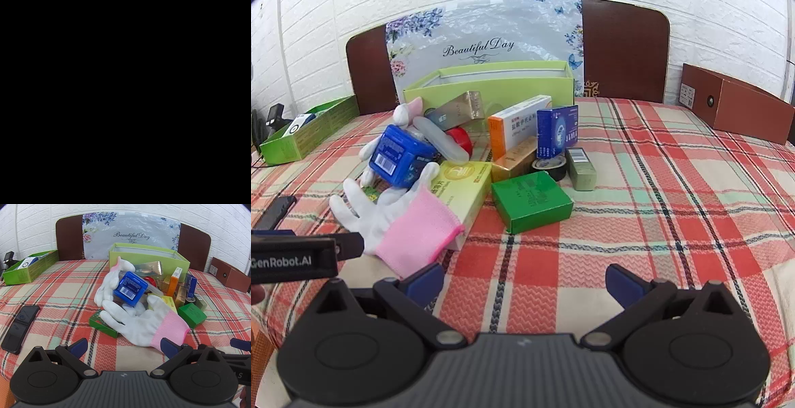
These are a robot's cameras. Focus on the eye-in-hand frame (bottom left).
Q1. Give me the range from the camera to the pink cuff seen at (170, 330).
A1. Approximately 182 millimeters.

Q2. Give me the range from the camera to the barcode label seen at (131, 287).
A2. Approximately 232 millimeters.

Q3. Give me the range from the camera to the flat green carton seen at (102, 325).
A3. Approximately 200 millimeters.

Q4. Give me the range from the camera to the large open pale-green box seen at (149, 259).
A4. Approximately 339 millimeters.

Q5. Give me the range from the camera to the spot at pixel (123, 264).
A5. Approximately 256 millimeters.

Q6. Give me the range from the camera to the spot at pixel (133, 363).
A6. Approximately 167 millimeters.

Q7. depth check: the spot at pixel (53, 294) vs the spot at pixel (114, 223), which is farther
A7. The spot at pixel (114, 223) lies farther out.

Q8. Please give distance of the large open pale-green box seen at (149, 259) from the barcode label seen at (131, 287).
A8. Straight line: 171 millimeters.

